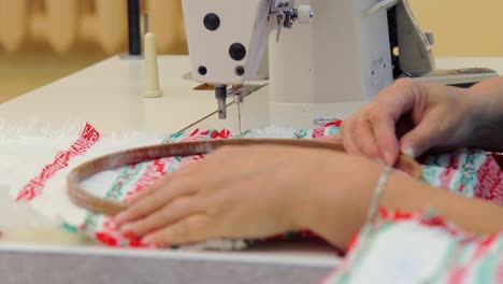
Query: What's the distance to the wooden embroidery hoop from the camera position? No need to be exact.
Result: approx. 40 inches
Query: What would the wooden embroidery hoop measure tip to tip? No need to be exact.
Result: approx. 9 inches
